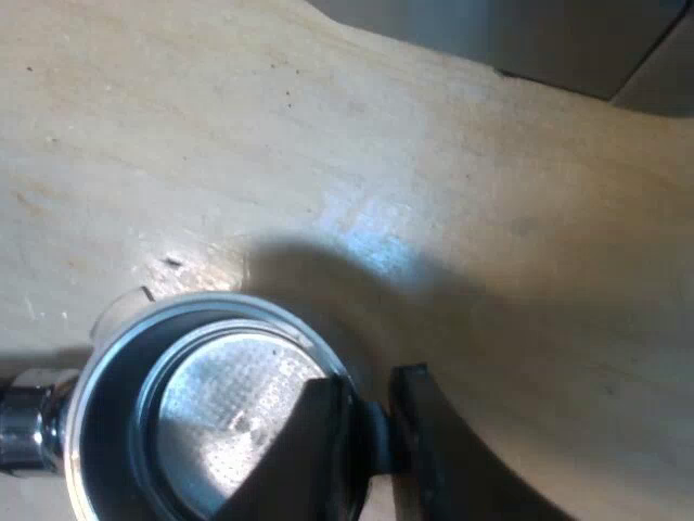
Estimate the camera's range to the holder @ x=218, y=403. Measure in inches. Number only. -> 6.1
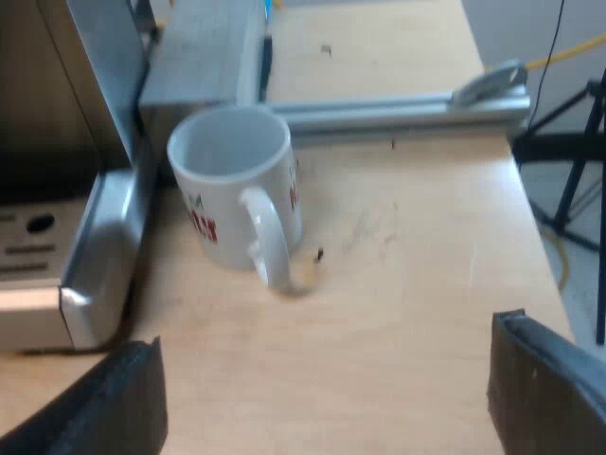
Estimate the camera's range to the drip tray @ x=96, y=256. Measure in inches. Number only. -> 14.7
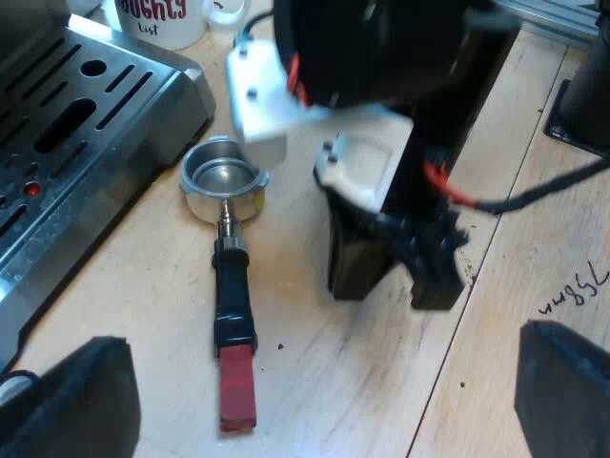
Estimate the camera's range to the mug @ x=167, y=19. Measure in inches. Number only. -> 19.8
